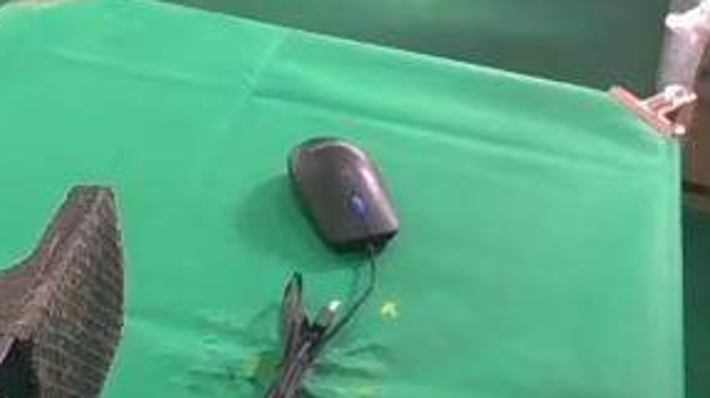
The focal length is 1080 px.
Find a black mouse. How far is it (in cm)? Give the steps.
Location: (340, 194)
Edge pixels: (304, 210), (382, 178)
Span in pixels = √((382 − 304)² + (210 − 178)²) = 84 px
Real span ≈ 5.8 cm
Distance from the camera = focal length × real span ÷ span in pixels = 1080 × 5.8 ÷ 84 = 74.6 cm
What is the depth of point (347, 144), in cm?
76.6
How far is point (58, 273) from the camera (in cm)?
13.1
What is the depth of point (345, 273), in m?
0.689
